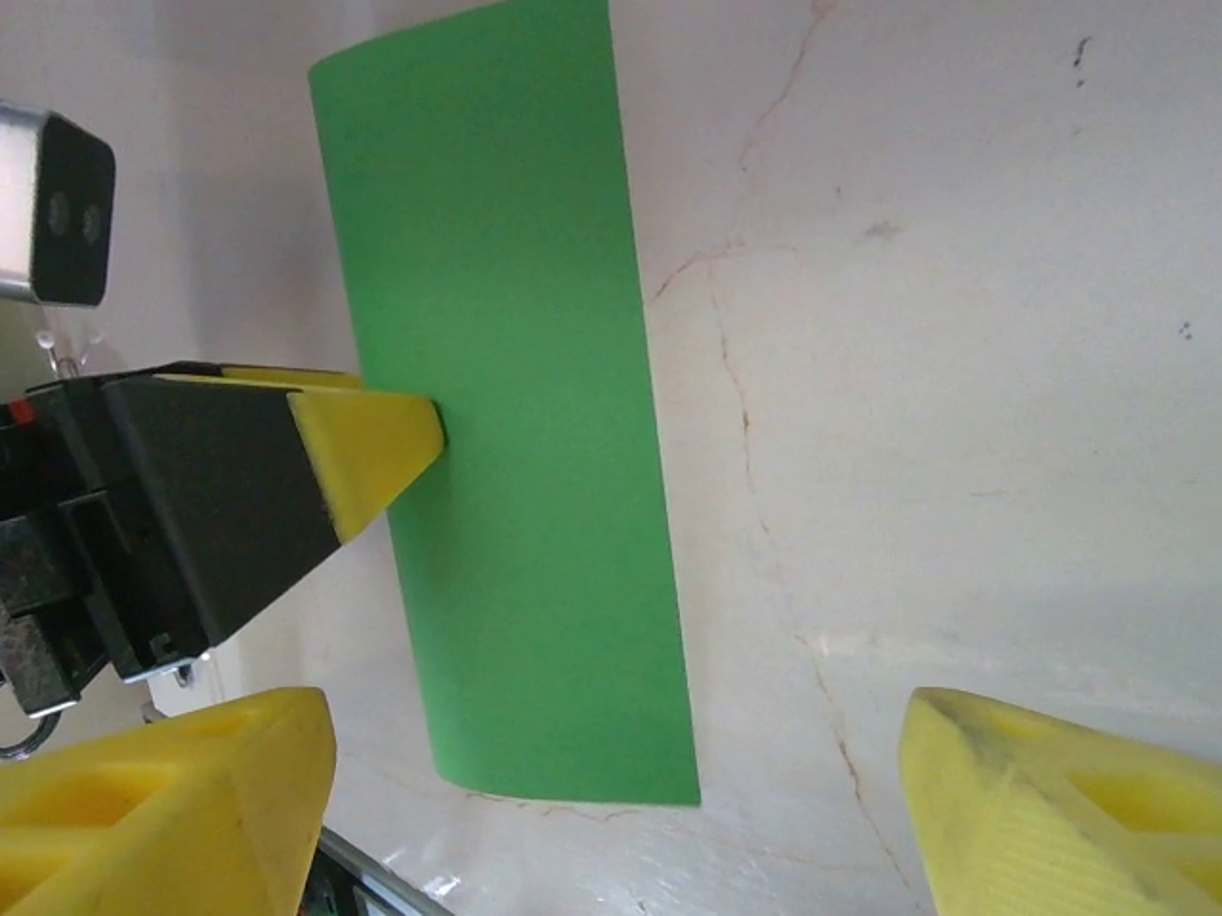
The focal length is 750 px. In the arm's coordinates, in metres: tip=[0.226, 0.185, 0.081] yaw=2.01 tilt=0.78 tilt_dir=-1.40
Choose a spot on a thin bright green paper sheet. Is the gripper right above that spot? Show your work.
Thin bright green paper sheet: at (468, 128)
Spot straight below the gripper: (871, 561)
Offset right in the picture ≈ -0.115 m
Offset up in the picture ≈ 0.086 m
Picture right, in the arm's axes = (cos(yaw), sin(yaw)) = (cos(2.01), sin(2.01)) = (-0.425, 0.905)
Picture up, in the arm's axes = (-sin(yaw), cos(yaw)) = (-0.905, -0.425)
Move = offset right * picture right + offset up * picture up = -0.115 * (-0.425, 0.905) + 0.086 * (-0.905, -0.425) = (-0.029, -0.141) m
New position = tip + move = (0.226, 0.185) + (-0.029, -0.141) = (0.197, 0.044) m
Length of the move = sqrt((-0.029)^2 + (-0.141)^2) = 0.144 m
Lined up (within 0.02 m)? 0.144 >= 0.02, so no
